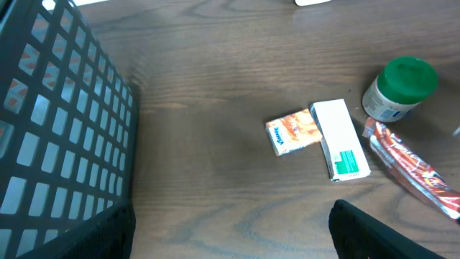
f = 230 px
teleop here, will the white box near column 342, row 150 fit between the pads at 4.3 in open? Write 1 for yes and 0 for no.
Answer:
1
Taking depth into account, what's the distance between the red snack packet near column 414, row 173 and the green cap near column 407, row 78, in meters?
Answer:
About 0.13 m apart.
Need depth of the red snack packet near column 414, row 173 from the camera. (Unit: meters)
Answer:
Close to 0.31 m.
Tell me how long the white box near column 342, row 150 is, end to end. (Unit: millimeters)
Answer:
Around 124 mm long.
